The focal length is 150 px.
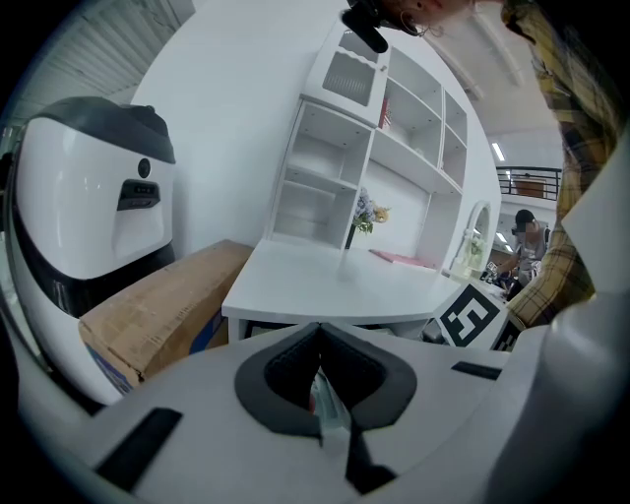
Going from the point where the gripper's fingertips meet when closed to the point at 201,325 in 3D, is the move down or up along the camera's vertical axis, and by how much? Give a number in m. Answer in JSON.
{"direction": "down", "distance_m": 0.091}

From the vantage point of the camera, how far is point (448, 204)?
2.396 ft

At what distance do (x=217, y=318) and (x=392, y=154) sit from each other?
0.89 m

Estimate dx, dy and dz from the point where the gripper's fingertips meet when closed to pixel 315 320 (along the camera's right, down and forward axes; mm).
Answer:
(-9, 29, 56)

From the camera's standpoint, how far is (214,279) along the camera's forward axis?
311mm

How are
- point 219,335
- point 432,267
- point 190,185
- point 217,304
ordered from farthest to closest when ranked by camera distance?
point 432,267, point 190,185, point 219,335, point 217,304

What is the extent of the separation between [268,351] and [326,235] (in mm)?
681

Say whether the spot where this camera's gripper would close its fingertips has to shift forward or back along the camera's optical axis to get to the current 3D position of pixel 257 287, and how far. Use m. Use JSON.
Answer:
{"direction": "forward", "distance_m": 0.081}

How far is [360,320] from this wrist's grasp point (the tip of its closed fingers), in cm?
9.8

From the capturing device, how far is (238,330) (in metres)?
0.17

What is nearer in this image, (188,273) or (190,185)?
(188,273)

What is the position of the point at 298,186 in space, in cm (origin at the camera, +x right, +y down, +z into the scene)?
(-8.1, -30.4, 66.7)

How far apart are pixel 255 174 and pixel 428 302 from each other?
0.78 meters

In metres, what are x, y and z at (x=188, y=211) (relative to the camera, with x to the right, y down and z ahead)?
(-0.622, -0.194, 0.582)

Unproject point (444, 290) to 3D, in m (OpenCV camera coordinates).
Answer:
(0.434, 0.136, 0.400)

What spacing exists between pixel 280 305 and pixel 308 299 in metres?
0.04

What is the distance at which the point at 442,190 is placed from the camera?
71.7cm

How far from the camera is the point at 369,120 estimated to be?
416 millimetres

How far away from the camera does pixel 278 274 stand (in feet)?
0.82

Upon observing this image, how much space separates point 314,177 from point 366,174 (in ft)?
1.34

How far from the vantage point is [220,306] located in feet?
0.99

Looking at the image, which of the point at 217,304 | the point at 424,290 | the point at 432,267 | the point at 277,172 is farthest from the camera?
the point at 432,267

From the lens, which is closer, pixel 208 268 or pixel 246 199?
pixel 208 268

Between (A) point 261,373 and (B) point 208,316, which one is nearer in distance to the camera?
(A) point 261,373

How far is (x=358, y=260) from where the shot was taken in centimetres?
51.6

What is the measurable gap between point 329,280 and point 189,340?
275 mm

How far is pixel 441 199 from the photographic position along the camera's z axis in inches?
30.59
